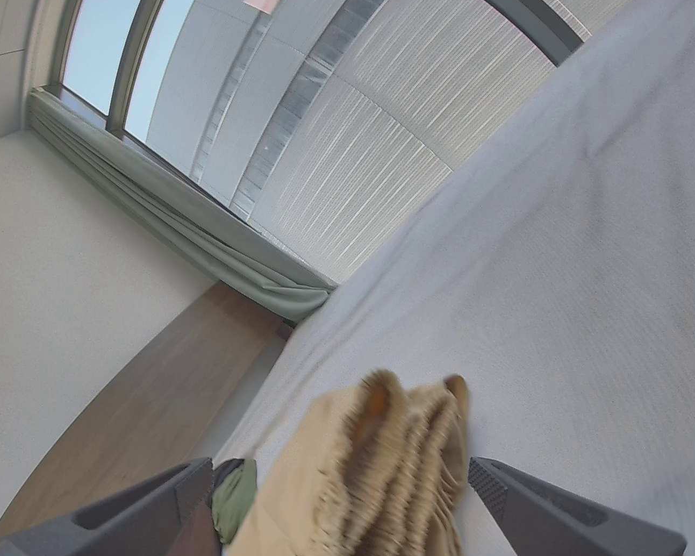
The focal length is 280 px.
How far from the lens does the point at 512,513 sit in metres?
0.054

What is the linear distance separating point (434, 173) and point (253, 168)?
0.749 metres

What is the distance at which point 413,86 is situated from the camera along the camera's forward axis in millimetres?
897

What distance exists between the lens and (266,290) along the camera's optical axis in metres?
1.239

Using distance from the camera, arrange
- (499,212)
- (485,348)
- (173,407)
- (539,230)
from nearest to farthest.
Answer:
(485,348), (539,230), (499,212), (173,407)

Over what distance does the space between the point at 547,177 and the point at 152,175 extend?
1.483m

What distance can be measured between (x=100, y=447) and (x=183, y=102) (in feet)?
4.787

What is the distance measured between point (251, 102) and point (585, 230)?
124.6cm

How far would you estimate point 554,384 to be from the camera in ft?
0.403

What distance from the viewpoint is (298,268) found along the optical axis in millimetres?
1232

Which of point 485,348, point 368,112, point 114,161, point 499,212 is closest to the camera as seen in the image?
point 485,348

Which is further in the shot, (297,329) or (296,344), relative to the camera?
(297,329)

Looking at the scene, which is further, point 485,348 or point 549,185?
point 549,185

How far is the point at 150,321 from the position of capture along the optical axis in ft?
3.355

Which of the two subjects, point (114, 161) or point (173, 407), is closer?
point (173, 407)

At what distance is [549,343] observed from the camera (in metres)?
0.145

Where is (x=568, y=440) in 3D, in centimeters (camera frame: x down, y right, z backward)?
(7.0, 10.4, -9.4)

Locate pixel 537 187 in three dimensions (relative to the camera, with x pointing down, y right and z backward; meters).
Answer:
(-0.113, 0.223, -0.292)

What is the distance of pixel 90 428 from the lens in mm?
611

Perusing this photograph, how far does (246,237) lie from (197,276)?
37.7 cm

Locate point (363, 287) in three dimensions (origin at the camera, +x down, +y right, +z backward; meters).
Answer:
(0.025, 0.044, -0.761)

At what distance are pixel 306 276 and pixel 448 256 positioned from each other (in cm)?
91.3

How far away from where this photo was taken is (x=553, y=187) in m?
0.261
